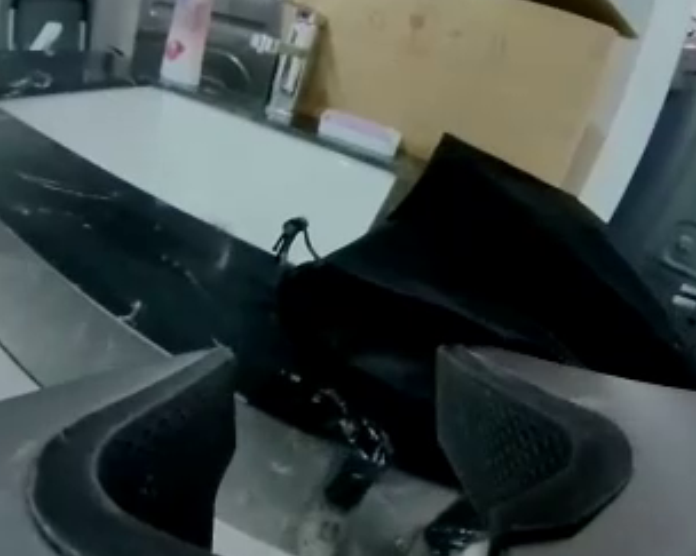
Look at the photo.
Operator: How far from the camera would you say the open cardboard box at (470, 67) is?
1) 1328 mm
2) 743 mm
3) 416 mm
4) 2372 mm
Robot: 3)
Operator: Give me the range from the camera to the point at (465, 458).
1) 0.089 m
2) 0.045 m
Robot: 1)
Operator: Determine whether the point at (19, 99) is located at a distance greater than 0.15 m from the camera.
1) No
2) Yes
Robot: 2)
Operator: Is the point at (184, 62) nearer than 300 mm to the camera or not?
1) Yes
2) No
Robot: 2)
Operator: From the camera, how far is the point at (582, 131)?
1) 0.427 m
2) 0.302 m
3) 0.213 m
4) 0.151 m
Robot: 1)
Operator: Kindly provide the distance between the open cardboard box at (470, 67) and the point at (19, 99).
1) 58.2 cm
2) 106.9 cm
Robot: 1)
